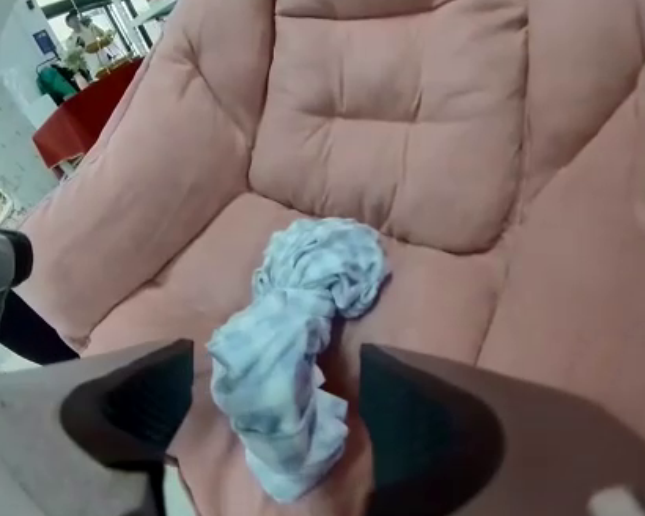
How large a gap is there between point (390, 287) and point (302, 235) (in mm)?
108

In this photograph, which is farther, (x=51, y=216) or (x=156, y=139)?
(x=156, y=139)

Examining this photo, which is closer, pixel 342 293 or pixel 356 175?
pixel 342 293

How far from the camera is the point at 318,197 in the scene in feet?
1.092

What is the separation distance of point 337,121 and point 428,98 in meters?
0.125

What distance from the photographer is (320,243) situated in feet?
0.777

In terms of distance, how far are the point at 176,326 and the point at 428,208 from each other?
0.323 metres

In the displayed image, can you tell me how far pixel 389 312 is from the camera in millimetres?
239

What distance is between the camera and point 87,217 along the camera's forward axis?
0.627ft

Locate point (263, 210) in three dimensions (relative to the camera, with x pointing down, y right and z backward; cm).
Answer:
(-7.3, -8.9, -34.8)

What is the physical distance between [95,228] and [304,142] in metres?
0.302

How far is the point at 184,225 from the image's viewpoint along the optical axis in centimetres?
29.0

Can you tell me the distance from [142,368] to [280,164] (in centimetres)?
33.1

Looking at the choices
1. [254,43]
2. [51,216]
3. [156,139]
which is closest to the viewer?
[51,216]

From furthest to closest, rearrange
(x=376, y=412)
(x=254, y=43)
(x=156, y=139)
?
(x=254, y=43), (x=156, y=139), (x=376, y=412)

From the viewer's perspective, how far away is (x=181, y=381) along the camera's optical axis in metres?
0.072

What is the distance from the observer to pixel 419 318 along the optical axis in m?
0.226

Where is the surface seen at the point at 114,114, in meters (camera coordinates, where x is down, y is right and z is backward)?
(-0.211, -0.300, -0.225)

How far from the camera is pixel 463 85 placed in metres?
0.204

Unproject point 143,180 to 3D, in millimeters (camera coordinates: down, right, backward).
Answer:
(-95, -220, -232)

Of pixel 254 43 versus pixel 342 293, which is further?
pixel 254 43

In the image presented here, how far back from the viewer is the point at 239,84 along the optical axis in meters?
0.289

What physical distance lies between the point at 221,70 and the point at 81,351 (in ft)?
1.590
